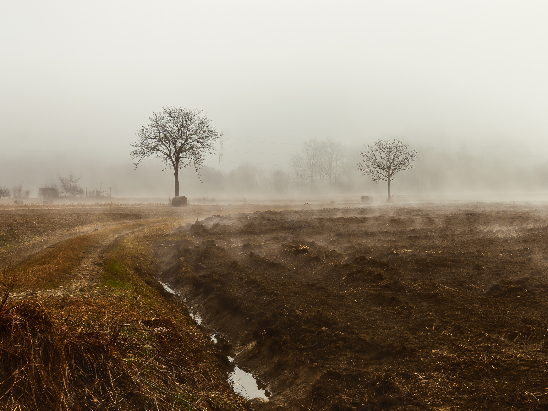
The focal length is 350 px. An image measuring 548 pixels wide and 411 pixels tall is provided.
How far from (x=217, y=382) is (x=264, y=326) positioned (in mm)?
2342

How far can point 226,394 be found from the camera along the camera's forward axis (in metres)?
5.54

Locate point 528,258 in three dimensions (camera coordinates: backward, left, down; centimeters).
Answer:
(-1116, -817, 170)

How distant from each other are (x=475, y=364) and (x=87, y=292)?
8.44 metres

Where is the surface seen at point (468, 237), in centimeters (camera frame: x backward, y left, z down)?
(-1660, -926, 154)

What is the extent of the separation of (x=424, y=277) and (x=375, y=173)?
48258 millimetres

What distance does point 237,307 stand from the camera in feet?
31.6

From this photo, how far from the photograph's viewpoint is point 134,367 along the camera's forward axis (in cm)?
470

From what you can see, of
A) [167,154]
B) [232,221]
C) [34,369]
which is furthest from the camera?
[167,154]

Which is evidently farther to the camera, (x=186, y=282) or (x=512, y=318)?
(x=186, y=282)

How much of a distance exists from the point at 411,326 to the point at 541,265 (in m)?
6.55

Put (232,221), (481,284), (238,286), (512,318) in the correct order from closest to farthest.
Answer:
(512,318) → (481,284) → (238,286) → (232,221)

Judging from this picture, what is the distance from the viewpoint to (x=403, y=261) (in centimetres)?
1178

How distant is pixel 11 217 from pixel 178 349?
77.3 feet

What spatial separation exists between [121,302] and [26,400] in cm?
443

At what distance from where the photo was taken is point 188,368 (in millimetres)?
5661

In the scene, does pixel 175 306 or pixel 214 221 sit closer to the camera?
pixel 175 306

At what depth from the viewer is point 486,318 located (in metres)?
6.61

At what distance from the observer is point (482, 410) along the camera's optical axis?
4180 mm

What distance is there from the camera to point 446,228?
1970 cm

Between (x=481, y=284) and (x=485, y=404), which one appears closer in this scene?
(x=485, y=404)

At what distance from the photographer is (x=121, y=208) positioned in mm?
37665

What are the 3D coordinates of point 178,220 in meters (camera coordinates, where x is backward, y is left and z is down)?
(-28.62, 7.64, 1.24)
